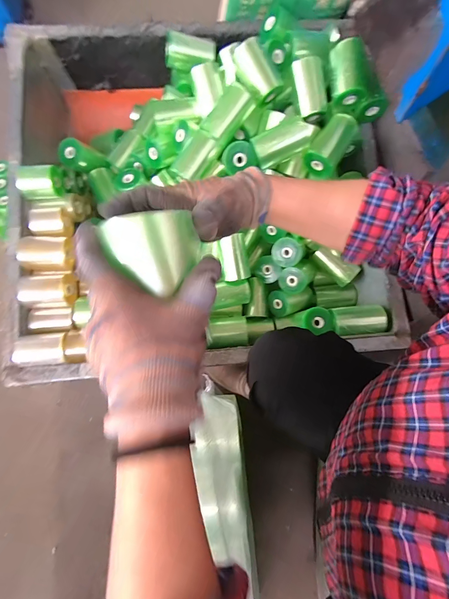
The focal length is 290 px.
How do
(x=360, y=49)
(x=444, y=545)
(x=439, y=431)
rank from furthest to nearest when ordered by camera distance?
1. (x=360, y=49)
2. (x=439, y=431)
3. (x=444, y=545)

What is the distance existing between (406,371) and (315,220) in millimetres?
178

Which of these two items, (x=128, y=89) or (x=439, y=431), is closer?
(x=439, y=431)

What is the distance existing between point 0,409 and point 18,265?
0.396 meters

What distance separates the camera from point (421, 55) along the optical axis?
0.494 m

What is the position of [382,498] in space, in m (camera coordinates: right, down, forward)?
(0.104, 0.131, 0.182)

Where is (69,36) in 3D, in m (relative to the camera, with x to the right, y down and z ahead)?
(-0.360, -0.610, 0.683)

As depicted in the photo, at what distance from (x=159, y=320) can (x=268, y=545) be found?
758 millimetres

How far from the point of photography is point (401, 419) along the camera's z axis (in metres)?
0.207

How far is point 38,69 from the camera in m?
0.757

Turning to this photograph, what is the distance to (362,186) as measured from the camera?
1.014 feet

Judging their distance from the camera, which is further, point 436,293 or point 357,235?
point 357,235

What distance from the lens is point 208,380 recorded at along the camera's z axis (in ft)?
2.473

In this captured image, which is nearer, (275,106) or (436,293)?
(436,293)

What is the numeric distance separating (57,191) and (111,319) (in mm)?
600

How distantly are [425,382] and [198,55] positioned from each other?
85.1cm

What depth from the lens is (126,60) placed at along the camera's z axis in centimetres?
75.9

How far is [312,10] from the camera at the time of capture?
70.7 centimetres

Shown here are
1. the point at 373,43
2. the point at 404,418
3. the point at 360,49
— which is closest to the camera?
the point at 404,418

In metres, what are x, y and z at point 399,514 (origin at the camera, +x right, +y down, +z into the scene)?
(0.105, 0.129, 0.167)

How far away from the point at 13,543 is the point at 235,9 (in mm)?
1349

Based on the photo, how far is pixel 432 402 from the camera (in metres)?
0.192

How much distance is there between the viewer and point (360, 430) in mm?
232
